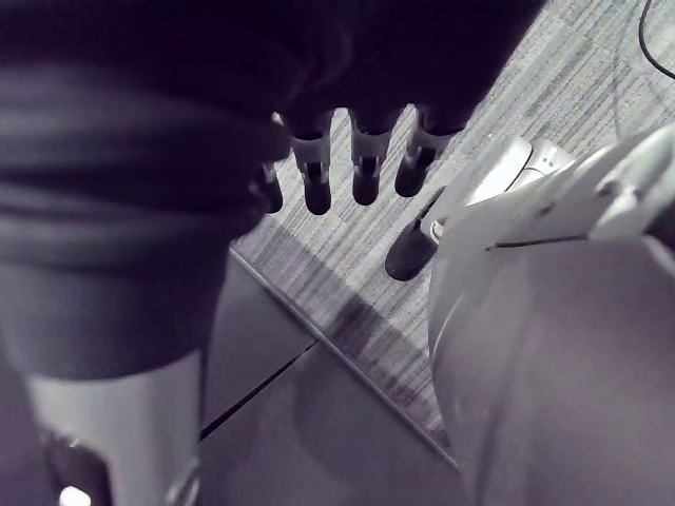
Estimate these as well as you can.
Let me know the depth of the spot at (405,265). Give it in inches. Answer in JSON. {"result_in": 21.2}
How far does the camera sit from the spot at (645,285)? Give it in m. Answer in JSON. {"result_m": 0.073}
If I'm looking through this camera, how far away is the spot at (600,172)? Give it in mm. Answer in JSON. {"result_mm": 105}
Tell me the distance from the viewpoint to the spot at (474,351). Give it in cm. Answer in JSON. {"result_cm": 11.8}
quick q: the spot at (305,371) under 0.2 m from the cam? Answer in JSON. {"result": false}
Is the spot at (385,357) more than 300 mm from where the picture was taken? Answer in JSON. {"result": true}
